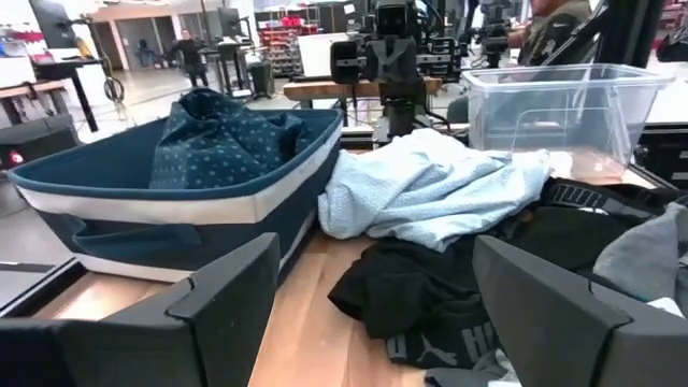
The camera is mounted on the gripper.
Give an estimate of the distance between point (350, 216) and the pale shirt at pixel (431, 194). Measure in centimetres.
My estimate is 9.8 cm.
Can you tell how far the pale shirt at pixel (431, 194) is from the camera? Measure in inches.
16.0 in.
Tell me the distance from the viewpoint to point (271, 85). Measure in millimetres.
Estimated at 4223 mm.
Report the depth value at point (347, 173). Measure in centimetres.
The depth is 43.9 cm.
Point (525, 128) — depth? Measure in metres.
It's about 0.557 m away.
